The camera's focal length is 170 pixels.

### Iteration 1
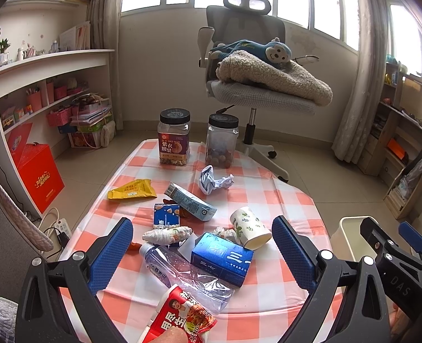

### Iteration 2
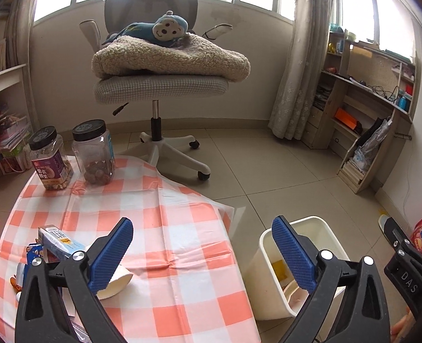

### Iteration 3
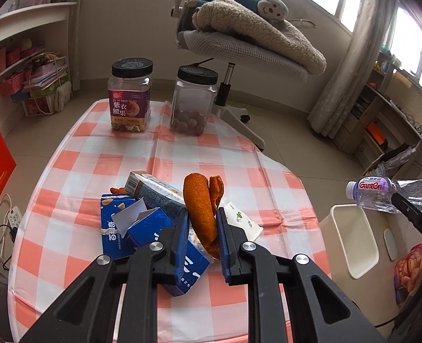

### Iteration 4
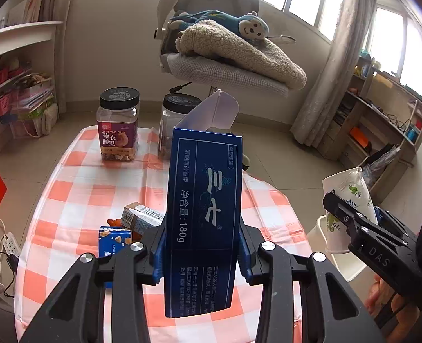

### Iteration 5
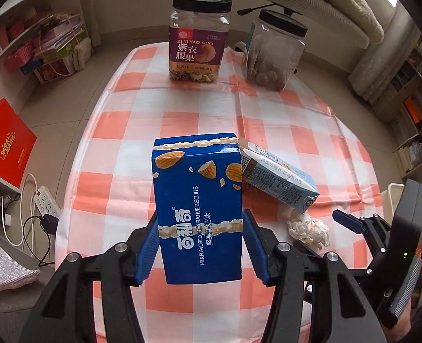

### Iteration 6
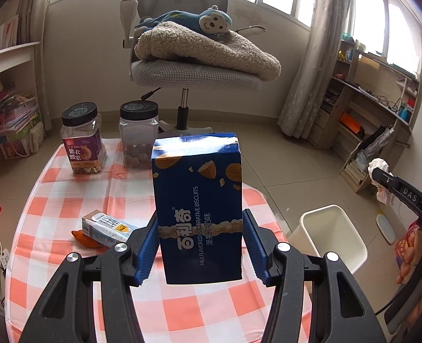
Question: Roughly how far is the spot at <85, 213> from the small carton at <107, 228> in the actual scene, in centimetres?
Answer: 12

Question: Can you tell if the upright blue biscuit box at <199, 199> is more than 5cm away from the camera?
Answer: yes

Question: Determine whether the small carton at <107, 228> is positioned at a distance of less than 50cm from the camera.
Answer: yes

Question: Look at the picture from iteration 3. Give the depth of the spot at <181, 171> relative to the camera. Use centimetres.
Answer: 35

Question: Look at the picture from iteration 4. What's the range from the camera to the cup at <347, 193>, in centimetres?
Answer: 13

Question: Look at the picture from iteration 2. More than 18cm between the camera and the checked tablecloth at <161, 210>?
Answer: yes

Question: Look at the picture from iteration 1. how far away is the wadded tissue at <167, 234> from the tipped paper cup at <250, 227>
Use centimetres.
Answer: 16

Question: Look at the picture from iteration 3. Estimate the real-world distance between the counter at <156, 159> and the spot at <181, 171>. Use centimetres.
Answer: 6

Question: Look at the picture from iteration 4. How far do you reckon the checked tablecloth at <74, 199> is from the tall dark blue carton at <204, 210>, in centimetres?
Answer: 35

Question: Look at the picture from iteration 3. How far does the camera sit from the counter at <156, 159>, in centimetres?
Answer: 35

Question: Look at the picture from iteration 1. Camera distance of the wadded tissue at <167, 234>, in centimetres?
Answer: 30

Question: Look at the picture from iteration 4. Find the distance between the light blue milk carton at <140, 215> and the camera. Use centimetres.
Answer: 25

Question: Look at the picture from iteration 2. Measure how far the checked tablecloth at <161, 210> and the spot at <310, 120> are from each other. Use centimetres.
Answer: 149

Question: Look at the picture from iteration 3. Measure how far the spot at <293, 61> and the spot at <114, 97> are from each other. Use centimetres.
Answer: 58

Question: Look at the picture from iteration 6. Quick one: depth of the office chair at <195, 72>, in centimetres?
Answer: 44

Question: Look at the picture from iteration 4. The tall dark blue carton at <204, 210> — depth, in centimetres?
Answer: 9

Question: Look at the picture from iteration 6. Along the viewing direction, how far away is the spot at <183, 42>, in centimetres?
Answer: 39

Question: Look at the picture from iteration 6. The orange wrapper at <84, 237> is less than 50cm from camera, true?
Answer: yes

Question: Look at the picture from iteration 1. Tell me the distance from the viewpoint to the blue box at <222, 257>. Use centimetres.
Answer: 28

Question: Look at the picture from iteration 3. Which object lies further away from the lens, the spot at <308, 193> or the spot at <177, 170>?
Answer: spot at <308, 193>

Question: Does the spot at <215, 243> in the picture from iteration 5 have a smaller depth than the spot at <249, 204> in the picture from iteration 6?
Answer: yes

